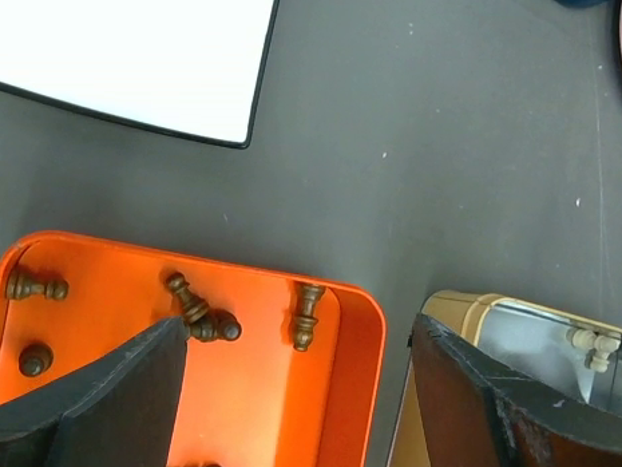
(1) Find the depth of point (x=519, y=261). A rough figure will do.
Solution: 38 cm
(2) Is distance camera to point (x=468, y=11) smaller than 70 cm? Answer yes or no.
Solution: Yes
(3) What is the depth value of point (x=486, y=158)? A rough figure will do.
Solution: 37 cm
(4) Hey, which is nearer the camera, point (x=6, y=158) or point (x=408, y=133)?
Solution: Point (x=6, y=158)
